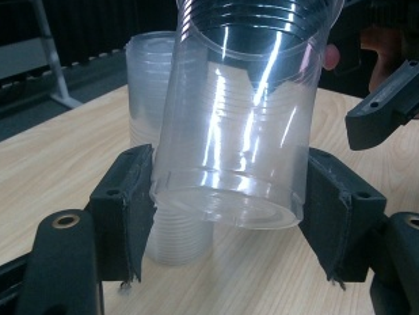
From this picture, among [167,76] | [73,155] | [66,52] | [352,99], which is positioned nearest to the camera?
[167,76]

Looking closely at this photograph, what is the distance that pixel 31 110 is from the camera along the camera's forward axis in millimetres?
1683

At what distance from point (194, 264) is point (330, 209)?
0.205 metres

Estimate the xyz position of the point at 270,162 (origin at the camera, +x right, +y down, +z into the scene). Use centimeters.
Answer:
(1.6, 0.1, 8.0)

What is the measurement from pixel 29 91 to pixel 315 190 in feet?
7.249

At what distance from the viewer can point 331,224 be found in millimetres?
80

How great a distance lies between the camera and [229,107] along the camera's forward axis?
0.080m

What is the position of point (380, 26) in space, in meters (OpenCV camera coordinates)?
(0.104, -0.080, 0.184)

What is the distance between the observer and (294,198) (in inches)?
3.29

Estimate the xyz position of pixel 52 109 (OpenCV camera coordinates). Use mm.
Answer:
(-932, -285, 1699)

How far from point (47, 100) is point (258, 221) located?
201.2 cm

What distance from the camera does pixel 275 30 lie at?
0.082 meters

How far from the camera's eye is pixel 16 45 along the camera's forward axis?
145.7 cm

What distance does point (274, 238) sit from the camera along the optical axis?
29.0 cm

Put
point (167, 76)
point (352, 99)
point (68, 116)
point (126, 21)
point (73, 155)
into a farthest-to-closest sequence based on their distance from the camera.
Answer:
1. point (126, 21)
2. point (352, 99)
3. point (68, 116)
4. point (73, 155)
5. point (167, 76)

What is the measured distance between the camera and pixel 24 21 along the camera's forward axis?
1.637 meters

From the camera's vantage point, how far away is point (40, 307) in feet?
0.150

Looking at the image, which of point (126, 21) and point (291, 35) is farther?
point (126, 21)

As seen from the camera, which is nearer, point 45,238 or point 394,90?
point 45,238

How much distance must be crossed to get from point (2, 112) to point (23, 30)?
1.605 feet

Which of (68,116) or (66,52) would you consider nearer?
(68,116)

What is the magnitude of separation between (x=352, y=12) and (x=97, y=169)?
1.026ft

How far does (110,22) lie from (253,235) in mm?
2534
